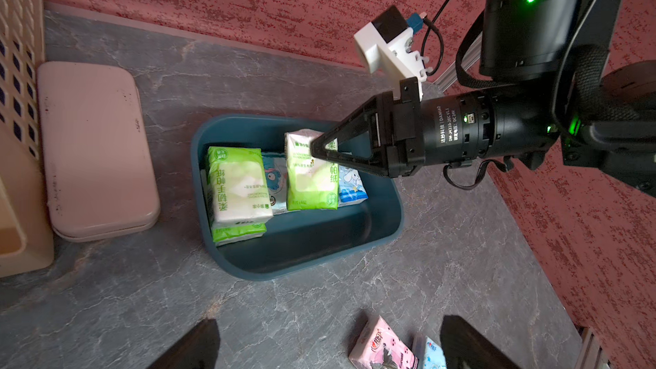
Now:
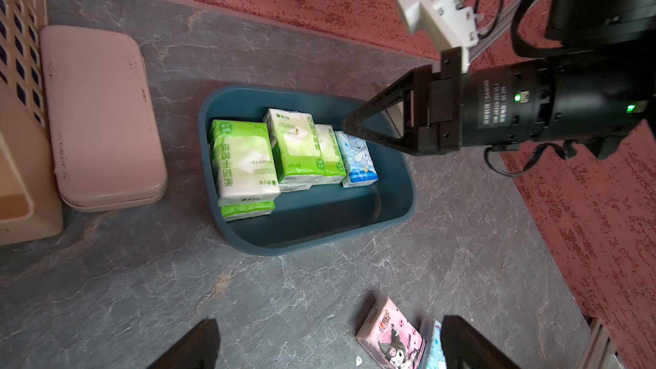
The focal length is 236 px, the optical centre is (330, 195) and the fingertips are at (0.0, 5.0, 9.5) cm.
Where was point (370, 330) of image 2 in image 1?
[363, 350]
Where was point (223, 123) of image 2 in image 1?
[218, 150]
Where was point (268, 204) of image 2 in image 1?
[259, 227]
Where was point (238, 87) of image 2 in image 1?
[230, 116]
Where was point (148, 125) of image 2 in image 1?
[141, 154]
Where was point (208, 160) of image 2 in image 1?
[199, 185]
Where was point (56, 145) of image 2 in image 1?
[49, 178]
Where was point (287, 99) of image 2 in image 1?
[277, 124]
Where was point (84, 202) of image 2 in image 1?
[76, 233]
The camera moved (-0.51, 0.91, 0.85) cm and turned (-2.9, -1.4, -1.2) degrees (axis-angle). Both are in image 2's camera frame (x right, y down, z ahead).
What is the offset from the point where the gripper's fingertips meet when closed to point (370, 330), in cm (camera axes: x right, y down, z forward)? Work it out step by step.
In image 1: (363, 350)
Lens distortion: small
Corrected for the turn = (363, 350) rotated by (2.9, 1.4, 1.2) degrees = (365, 335)
Disparity in x = 365 - 370 = -5 px, too small to triangulate
Estimated depth ~ 25.4 cm
Right of the camera ~ 4.4 cm
Down from the camera ~ 13.6 cm
Offset = (right, down, depth) - fingertips = (4.4, 13.6, 25.4) - (0.0, 5.0, 9.5) = (4.4, 8.6, 15.9) cm
Between the fingers? no
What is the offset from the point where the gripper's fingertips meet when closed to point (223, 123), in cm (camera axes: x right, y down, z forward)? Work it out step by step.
In image 1: (218, 150)
Lens distortion: small, but non-square pixels can throw off triangulation
Estimated depth ~ 21.9 cm
Right of the camera ~ -10.0 cm
Down from the camera ~ -6.3 cm
Offset = (right, down, depth) - fingertips = (-10.0, -6.3, 21.9) - (0.0, 5.0, 9.5) = (-10.0, -11.3, 12.4) cm
Between the fingers? no
